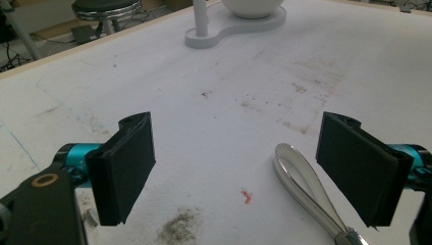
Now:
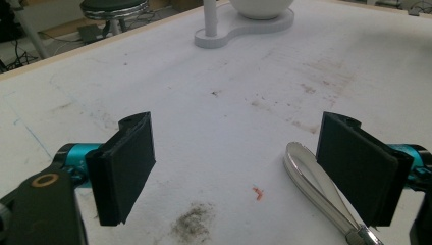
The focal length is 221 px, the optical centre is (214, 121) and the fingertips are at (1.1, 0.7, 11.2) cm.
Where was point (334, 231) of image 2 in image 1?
[323, 234]
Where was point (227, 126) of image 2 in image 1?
[217, 127]
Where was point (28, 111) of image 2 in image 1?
[12, 116]
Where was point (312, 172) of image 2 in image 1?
[302, 173]
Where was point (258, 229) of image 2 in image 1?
[246, 233]
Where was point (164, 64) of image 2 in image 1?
[154, 65]
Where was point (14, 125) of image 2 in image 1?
out of view
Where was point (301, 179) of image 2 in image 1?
[290, 181]
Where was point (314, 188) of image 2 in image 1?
[303, 191]
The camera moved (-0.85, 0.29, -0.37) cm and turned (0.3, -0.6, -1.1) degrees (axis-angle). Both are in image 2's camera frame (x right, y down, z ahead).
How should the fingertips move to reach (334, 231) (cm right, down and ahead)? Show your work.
Same point in image 1: (323, 234)
Lens distortion: small
Corrected for the turn = (323, 234) rotated by (-0.3, 0.6, 1.1) degrees = (324, 238)
Shift in x = 324 - 334 = -10 px
Pixels from centre = 324 - 214 = 110 px
Depth = (focal length * move right - pixels from centre * move ahead) / shift = (221 * (-0.85) - 110 * (-0.37)) / (-10) = (-187.85 - (-40.7)) / (-10) = -147.15 / (-10) = 14.7 cm
Right of the camera = (x - centre x) * depth / focal length = (334 - 214) * 14.7 / 221 = 8.0 cm
Down from the camera = (y - centre y) * depth / focal length = (231 - 121) * 14.7 / 221 = 7.3 cm
From the fingertips = (right, down, depth) - fingertips = (8.0, 7.3, 14.7) - (1.1, 0.7, 11.2) = (6.9, 6.6, 3.5) cm
Between the fingers? no
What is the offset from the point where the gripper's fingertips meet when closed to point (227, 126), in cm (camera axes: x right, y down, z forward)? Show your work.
Same point in image 1: (217, 127)
Lens distortion: small
Corrected for the turn = (217, 127) rotated by (-0.3, 0.6, 1.1) degrees = (219, 128)
Shift in x = 219 - 227 = -8 px, too small to triangulate
Depth ~ 22.7 cm
Right of the camera = (x - centre x) * depth / focal length = (227 - 214) * 22.7 / 221 = 1.3 cm
Down from the camera = (y - centre y) * depth / focal length = (126 - 121) * 22.7 / 221 = 0.5 cm
From the fingertips = (right, down, depth) - fingertips = (1.3, 0.5, 22.7) - (1.1, 0.7, 11.2) = (0.2, -0.2, 11.5) cm
Between the fingers? no
